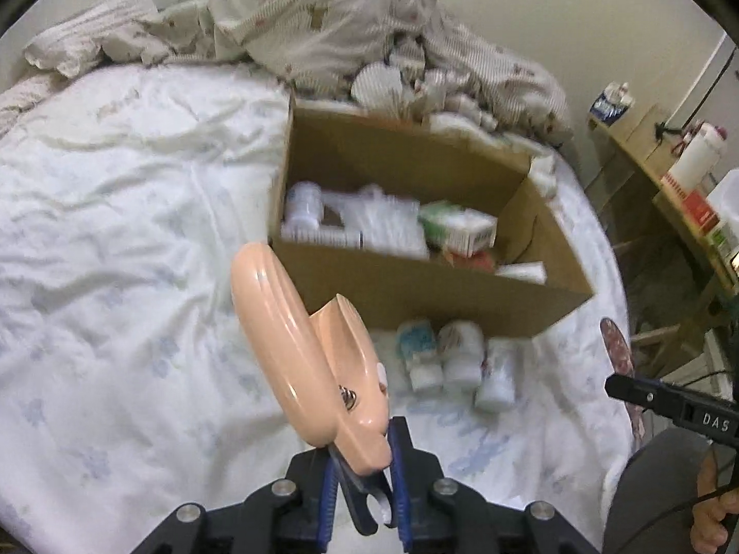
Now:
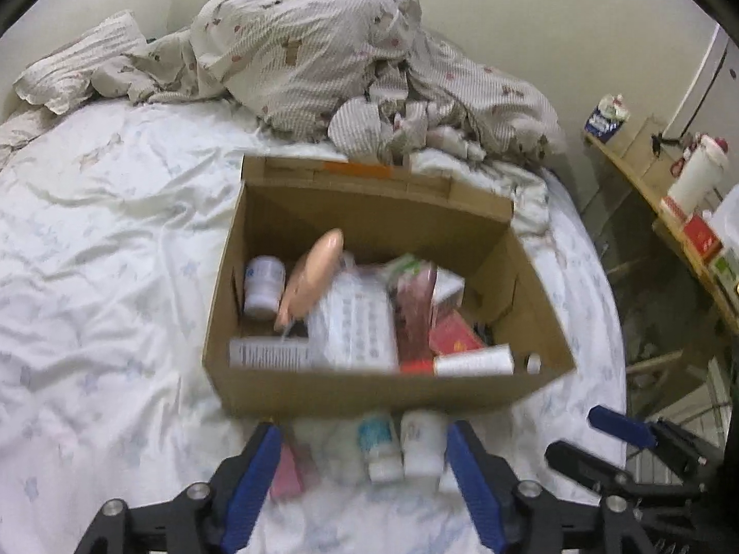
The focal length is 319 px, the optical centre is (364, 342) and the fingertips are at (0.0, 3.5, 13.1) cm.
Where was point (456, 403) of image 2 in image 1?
[489, 324]
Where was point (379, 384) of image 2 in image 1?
[425, 278]
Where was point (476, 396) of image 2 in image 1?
[509, 312]
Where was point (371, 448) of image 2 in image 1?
[413, 355]
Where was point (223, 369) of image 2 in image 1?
[279, 243]
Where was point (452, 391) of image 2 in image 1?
[489, 304]
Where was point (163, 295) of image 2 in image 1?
[198, 212]
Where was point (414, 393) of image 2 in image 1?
[459, 297]
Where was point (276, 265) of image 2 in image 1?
[316, 191]
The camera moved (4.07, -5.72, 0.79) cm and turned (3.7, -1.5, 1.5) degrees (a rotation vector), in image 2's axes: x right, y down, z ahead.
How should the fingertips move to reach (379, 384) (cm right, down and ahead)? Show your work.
Match in image 1: (425, 278)
Lens distortion: small
Without the rotation = (425, 278) rotated by (-3.7, 1.5, -1.5) degrees = (432, 297)
Disparity in y = 297 - 384 = -87 px
Pixels from centre = 297 - 342 = -45 px
Depth = (focal length * move down - pixels from centre * move ahead) / disparity = (319 * (-5.72) - (-45) * 0.79) / (-87) = (-1824.68 - (-35.55)) / (-87) = -1789.13 / (-87) = 20.6 cm
Right of the camera = (x - centre x) * depth / focal length = (379 - 364) * 20.6 / 319 = 1.0 cm
Down from the camera = (y - centre y) * depth / focal length = (384 - 342) * 20.6 / 319 = 2.7 cm
From the fingertips = (right, down, depth) - fingertips = (1.0, 2.7, 20.6) - (0.0, 3.5, 13.1) = (1.0, -0.8, 7.5) cm
If I closed now, would that point be between the fingertips? no
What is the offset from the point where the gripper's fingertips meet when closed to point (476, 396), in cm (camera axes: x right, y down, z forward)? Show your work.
Match in image 1: (509, 312)
Lens distortion: too large to triangulate
Depth ~ 24.8 cm
Right of the camera ~ 9.2 cm
Down from the camera ~ 4.5 cm
From the fingertips = (right, down, depth) - fingertips = (9.2, 4.5, 24.8) - (0.0, 3.5, 13.1) = (9.2, 1.0, 11.7) cm
If I closed now, would that point be between the fingertips? no
